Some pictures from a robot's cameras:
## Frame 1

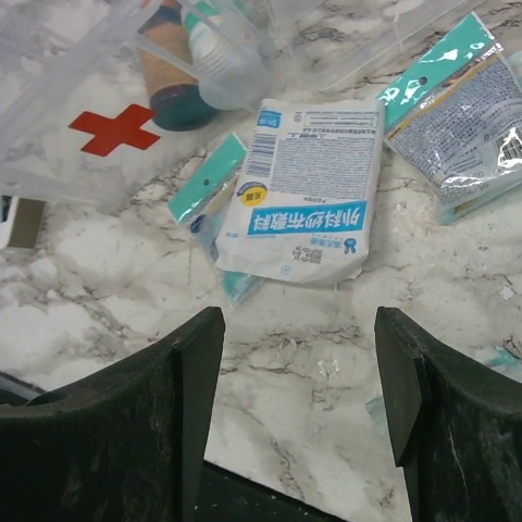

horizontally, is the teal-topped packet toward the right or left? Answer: Right
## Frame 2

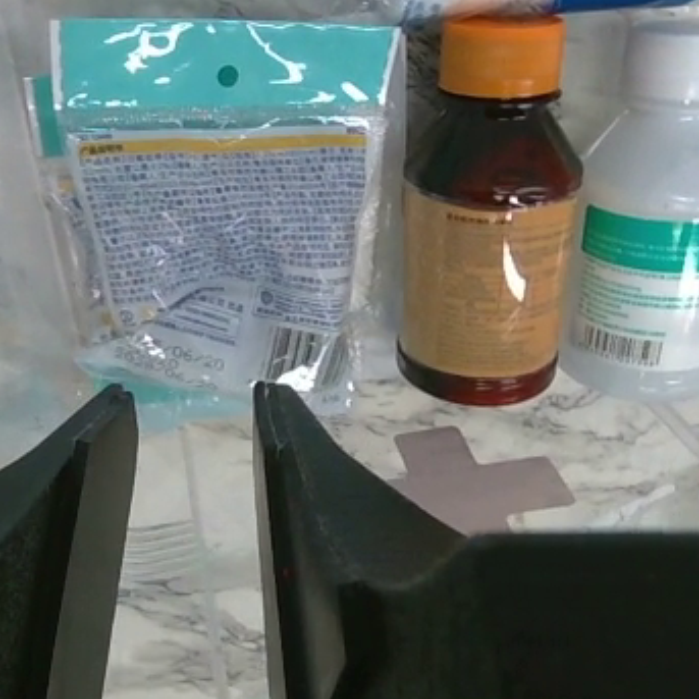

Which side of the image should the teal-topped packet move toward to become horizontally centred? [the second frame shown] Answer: Right
